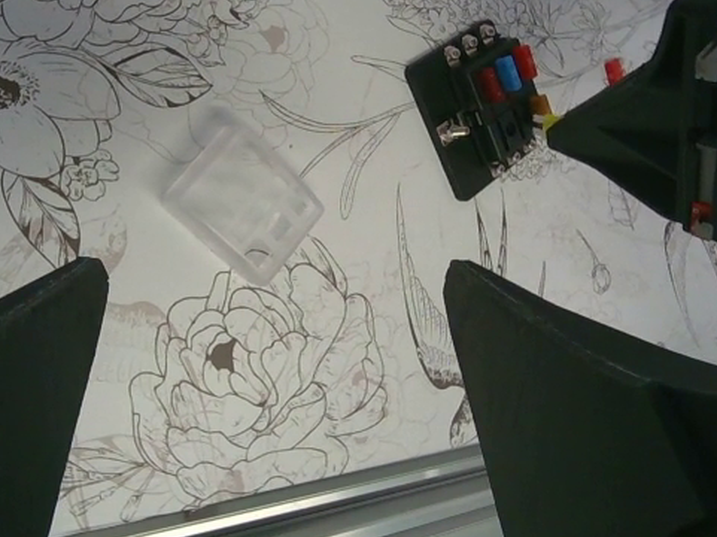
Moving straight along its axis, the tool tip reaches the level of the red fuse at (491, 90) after 0.162 m.
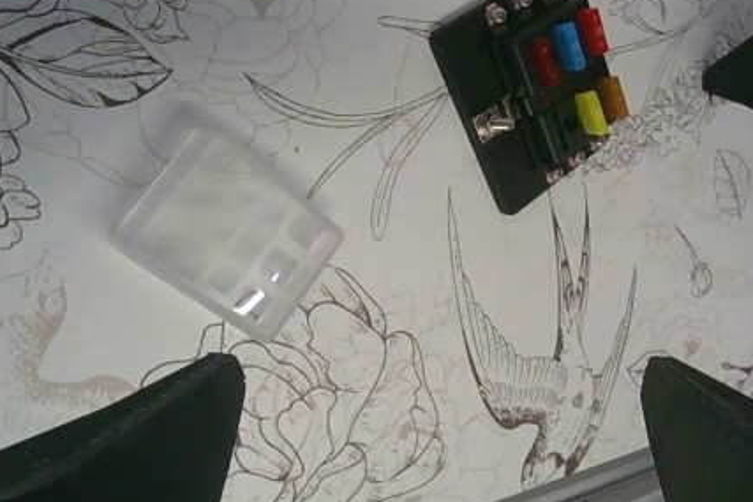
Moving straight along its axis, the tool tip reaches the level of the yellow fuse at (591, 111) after 0.161 m.
